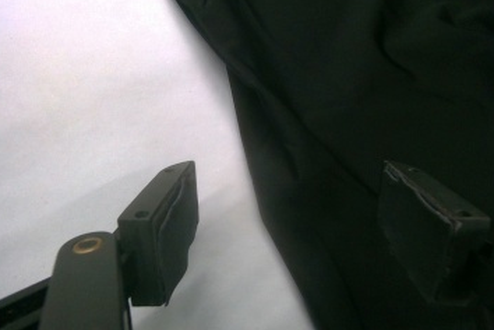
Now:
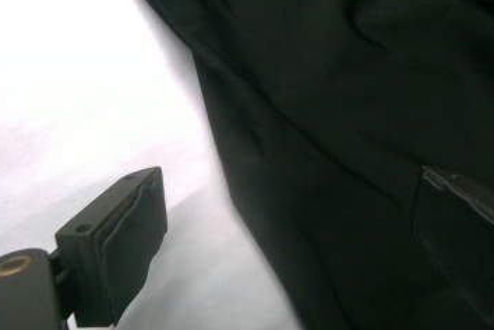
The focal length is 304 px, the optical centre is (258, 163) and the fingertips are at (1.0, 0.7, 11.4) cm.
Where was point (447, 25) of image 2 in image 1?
[473, 53]
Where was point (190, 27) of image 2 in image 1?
[228, 44]
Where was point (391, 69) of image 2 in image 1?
[416, 91]
